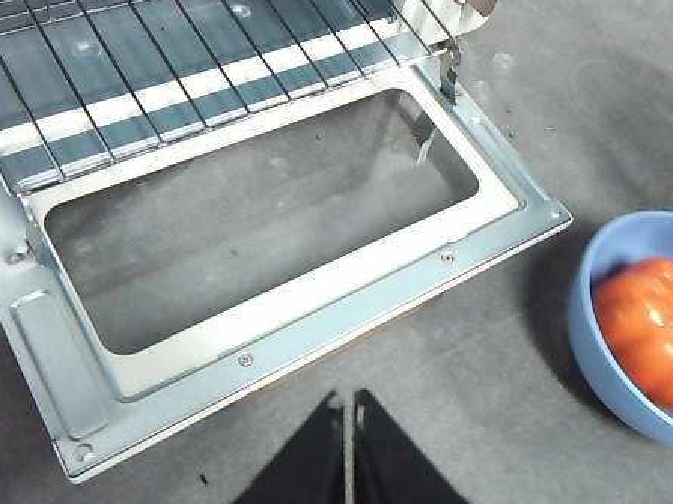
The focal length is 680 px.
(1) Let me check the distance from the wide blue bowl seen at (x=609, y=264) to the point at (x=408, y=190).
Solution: 5.1 inches
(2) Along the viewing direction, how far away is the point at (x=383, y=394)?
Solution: 14.3 inches
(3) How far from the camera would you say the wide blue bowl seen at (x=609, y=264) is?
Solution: 16.0 inches
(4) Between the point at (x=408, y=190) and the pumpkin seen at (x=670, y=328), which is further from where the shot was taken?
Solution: the point at (x=408, y=190)
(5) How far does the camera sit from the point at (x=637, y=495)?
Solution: 14.3 inches
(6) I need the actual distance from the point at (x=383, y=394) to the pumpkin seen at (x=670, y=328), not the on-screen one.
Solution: 6.1 inches
